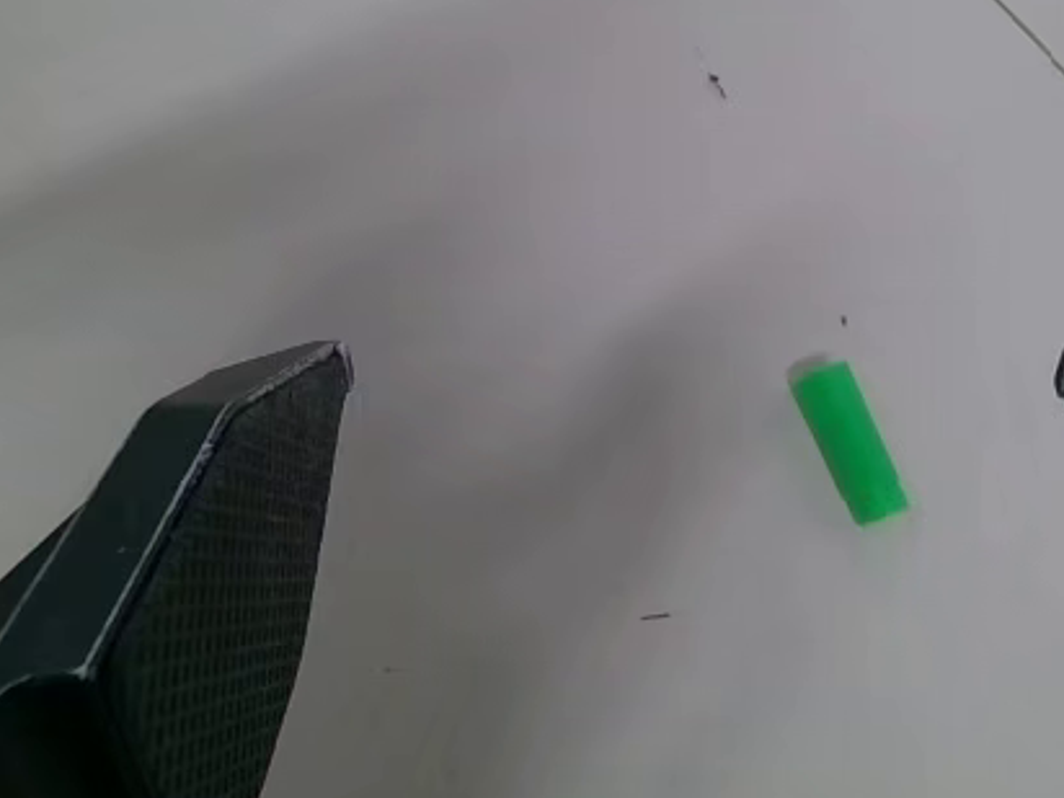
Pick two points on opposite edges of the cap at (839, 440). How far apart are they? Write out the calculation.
Physical size ≈ 1.3 cm
Endpoints: (819, 450), (878, 423)
Size in the image = sqrt((878 - 819)^2 + (450 - 423)^2) = 65 px
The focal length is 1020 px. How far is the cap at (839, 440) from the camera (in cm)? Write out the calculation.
Distance = focal length * physical size / size in the image = 1020 * 1.3 / 65 = 20.4 cm
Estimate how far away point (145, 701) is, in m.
0.060
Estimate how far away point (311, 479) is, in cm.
9.2
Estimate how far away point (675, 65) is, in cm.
24.8
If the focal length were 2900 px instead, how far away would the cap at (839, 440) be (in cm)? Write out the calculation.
Distance = focal length * physical size / size in the image = 2900 * 1.3 / 65 = 58.0 cm
